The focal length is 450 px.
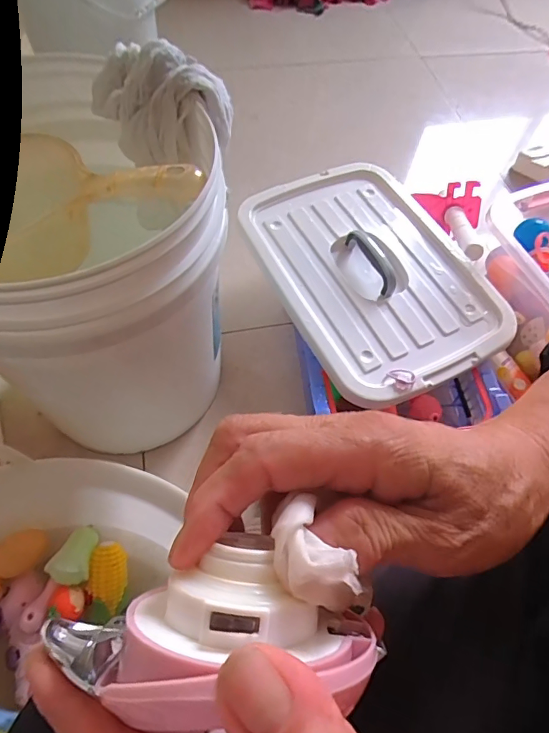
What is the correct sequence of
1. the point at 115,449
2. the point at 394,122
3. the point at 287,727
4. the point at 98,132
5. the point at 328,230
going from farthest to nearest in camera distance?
the point at 394,122 > the point at 328,230 > the point at 115,449 > the point at 98,132 > the point at 287,727

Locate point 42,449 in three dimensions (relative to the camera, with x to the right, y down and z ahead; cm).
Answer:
(-34.7, 12.4, 67.4)

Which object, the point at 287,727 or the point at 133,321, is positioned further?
the point at 133,321

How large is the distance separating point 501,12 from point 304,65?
1.893ft

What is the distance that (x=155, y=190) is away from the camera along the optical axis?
1.231ft

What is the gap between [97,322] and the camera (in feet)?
1.144

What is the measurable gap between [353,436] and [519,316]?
0.631m

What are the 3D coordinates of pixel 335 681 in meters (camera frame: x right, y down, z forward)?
(0.016, 0.085, 0.121)

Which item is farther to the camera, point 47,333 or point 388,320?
point 388,320

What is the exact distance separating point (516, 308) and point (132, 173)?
0.582 meters

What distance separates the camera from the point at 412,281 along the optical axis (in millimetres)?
661

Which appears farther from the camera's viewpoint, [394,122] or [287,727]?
[394,122]

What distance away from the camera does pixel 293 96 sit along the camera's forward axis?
1.032 metres

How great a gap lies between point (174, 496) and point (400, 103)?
1.072m

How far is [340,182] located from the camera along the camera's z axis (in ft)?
2.407

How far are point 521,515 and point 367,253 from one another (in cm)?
53.0

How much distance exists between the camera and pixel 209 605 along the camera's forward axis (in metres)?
0.131

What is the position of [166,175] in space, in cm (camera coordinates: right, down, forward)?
(-8.8, -15.6, 36.8)

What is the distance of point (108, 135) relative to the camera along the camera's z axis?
48.9 centimetres

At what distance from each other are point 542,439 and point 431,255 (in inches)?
21.17

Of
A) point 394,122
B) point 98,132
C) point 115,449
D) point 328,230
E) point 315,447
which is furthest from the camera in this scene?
point 394,122

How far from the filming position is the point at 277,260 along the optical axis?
0.664m

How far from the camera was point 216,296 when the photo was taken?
0.491m
